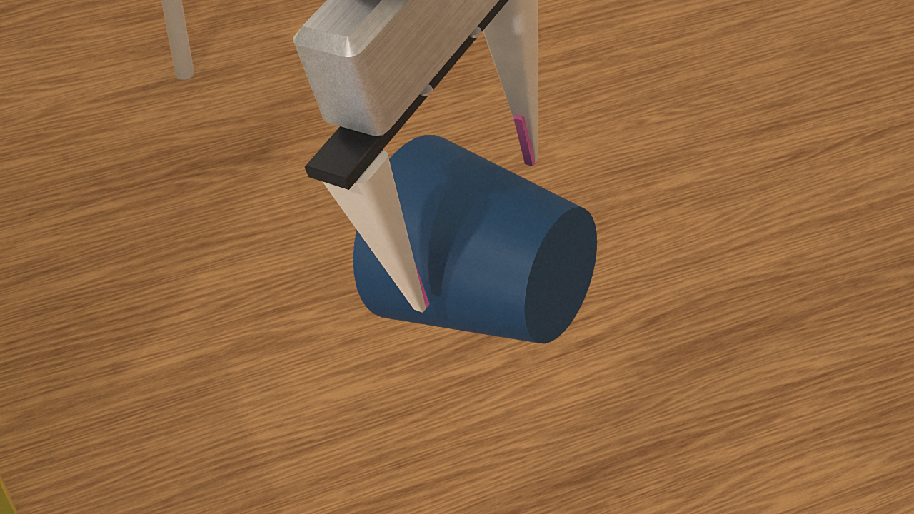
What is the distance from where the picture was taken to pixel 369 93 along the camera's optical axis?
0.44 meters

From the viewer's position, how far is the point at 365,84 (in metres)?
0.44

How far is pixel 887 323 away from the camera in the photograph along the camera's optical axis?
5.635ft

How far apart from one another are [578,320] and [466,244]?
1.19 meters

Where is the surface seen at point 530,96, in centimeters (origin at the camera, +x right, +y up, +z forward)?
(3.1, 6.7, 55.0)

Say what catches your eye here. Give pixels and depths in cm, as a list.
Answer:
- cup (482, 247): 53.0 cm

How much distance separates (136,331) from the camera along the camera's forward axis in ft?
5.50

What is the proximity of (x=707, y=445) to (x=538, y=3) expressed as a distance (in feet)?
2.70

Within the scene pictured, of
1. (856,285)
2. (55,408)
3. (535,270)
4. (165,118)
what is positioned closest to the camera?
(535,270)

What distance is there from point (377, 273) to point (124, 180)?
1359 millimetres

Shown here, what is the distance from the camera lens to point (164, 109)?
6.323 feet

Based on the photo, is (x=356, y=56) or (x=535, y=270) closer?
(x=356, y=56)

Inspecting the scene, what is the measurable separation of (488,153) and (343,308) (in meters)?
0.34

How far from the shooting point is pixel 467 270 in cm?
53.3

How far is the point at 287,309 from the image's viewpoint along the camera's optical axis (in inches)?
67.13

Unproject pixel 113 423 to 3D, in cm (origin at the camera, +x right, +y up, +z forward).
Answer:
(-41.2, -20.0, 159.1)

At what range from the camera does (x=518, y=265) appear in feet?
1.72

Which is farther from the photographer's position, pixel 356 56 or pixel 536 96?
pixel 536 96
